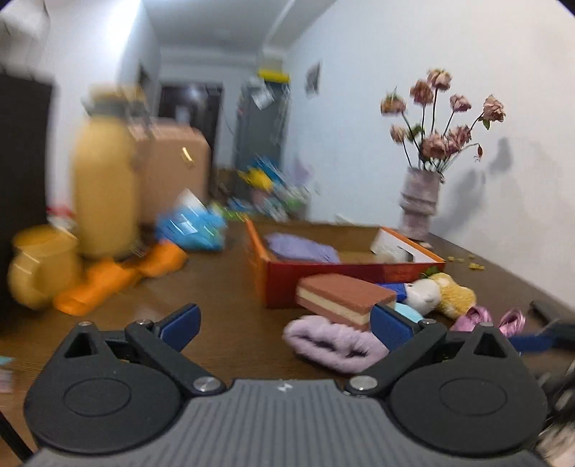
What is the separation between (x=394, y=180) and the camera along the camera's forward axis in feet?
4.127

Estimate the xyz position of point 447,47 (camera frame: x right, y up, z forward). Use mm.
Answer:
(700, 833, 779)

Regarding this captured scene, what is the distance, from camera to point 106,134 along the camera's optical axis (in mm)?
362

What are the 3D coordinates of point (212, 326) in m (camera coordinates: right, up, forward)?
(-0.087, -0.102, 0.298)

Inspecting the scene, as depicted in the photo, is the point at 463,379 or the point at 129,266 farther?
the point at 129,266

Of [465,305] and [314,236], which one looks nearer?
[465,305]

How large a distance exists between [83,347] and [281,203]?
2.293 metres

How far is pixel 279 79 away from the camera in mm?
2916

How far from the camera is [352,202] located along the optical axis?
1658mm

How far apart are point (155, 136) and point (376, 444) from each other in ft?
2.088

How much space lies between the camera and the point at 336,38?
177.2cm

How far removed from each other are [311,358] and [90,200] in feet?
1.406

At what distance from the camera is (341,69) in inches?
67.97

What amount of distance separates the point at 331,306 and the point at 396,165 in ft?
3.872

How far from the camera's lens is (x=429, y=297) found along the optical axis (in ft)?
1.148

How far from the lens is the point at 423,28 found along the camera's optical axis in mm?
885

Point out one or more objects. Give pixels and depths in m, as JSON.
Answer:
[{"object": "lilac fluffy roll", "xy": [331, 341], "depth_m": 0.236}, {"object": "brown-and-cream sponge block", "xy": [345, 298], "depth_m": 0.260}]

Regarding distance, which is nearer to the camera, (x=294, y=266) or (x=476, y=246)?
(x=294, y=266)
